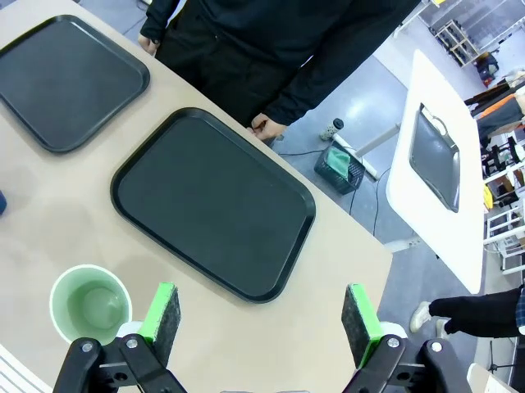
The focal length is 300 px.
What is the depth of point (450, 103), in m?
1.275
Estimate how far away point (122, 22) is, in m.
1.609
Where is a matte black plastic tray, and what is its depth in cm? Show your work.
Position in the image: (198, 188)
Opposite edges: (140, 146), (295, 259)
Apparent size = √((295 − 140)² + (259 − 146)²) = 192 px
Actual size ≈ 34.6 cm
Distance = focal length × actual size / apparent size = 300 × 34.6 / 192 = 54.1 cm
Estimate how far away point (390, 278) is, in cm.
186.4
